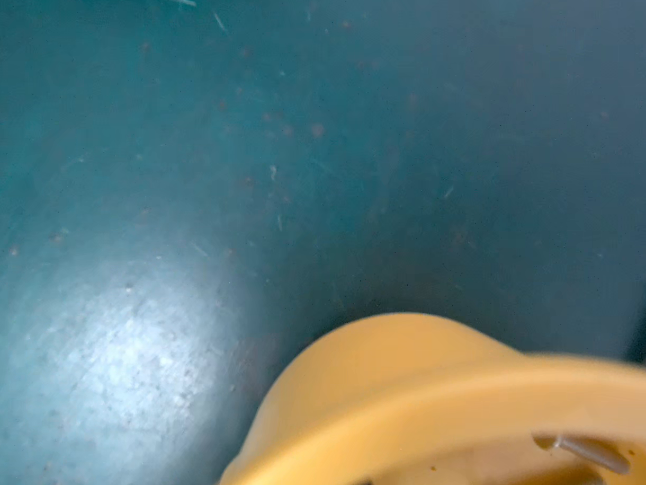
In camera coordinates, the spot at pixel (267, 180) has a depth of 3.8 inches.
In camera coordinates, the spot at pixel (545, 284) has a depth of 4.2 inches.
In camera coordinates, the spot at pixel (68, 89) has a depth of 3.5 inches.
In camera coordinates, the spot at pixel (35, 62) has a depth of 3.4 inches.
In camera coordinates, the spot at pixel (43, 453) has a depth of 3.8 inches.
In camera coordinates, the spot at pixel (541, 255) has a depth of 4.2 inches.
